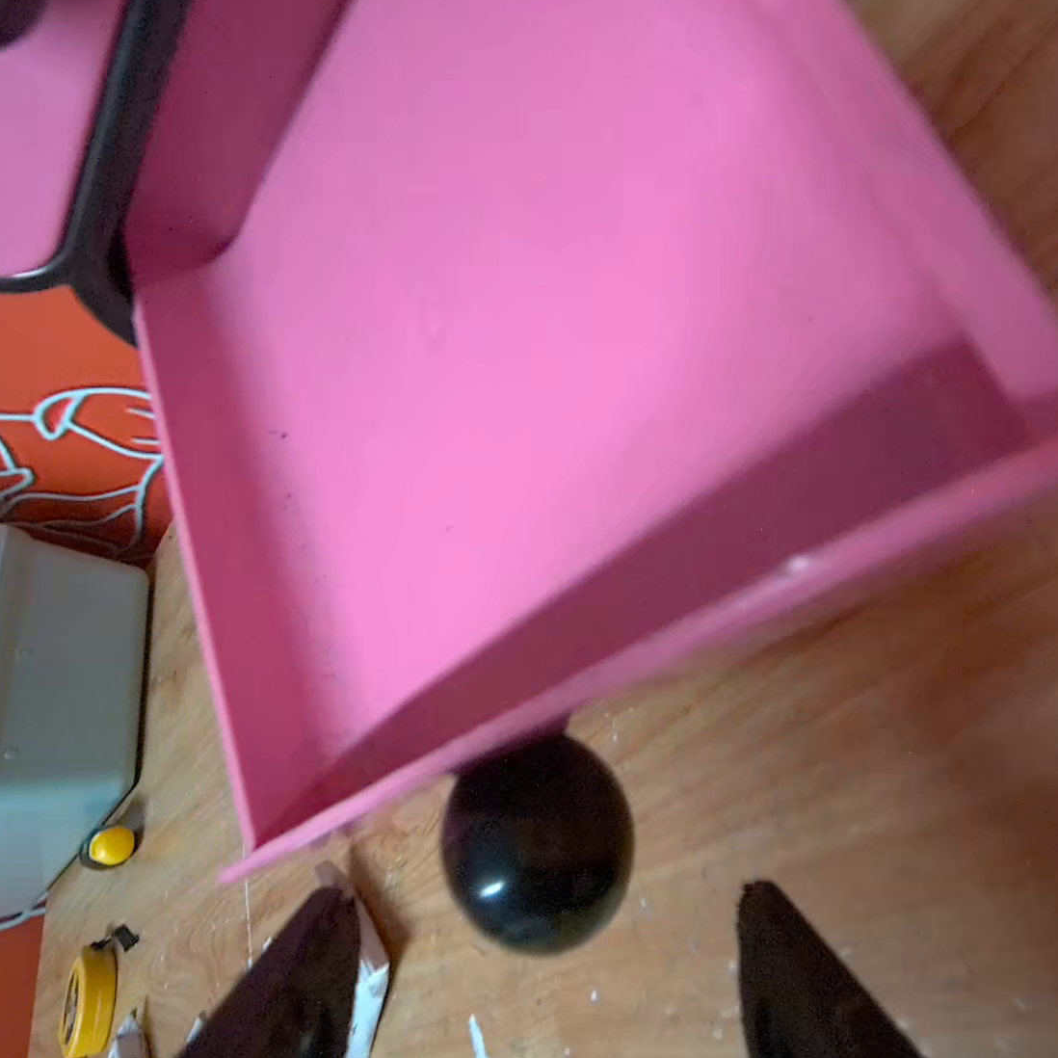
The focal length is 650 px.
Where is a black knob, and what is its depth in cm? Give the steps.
Position in the image: (539, 817)
Endpoints: (448, 882), (630, 817)
Size in the image = √((630 - 448)² + (882 - 817)²) = 193 px
Physical size ≈ 3.1 cm
Distance = focal length × physical size / size in the image = 650 × 3.1 / 193 = 10.4 cm
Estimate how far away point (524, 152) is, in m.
0.12
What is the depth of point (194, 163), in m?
0.17
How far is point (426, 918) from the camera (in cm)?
20.7
